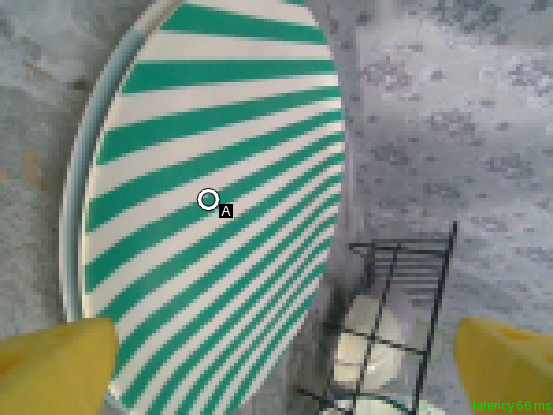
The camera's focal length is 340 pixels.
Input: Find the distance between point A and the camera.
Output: 16.2 cm
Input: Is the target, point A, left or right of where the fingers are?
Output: left
